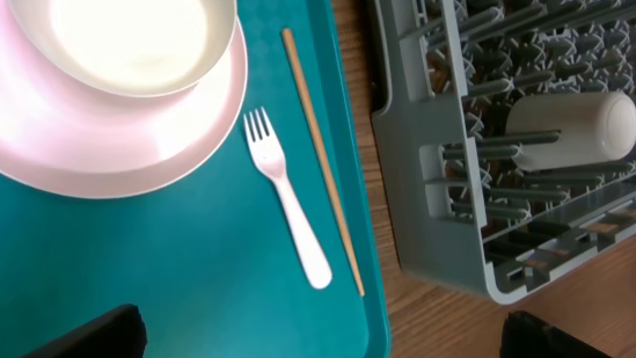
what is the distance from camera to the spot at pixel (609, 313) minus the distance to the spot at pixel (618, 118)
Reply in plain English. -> Depth-wise, the spot at pixel (609, 313) exceeds the spot at pixel (618, 118) by 22.2 centimetres.
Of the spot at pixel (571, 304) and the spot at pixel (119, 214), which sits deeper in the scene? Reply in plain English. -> Out of the spot at pixel (571, 304) and the spot at pixel (119, 214), the one further from the camera is the spot at pixel (571, 304).
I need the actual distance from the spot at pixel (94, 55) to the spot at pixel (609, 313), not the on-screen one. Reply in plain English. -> The distance of the spot at pixel (94, 55) from the spot at pixel (609, 313) is about 68.7 centimetres.
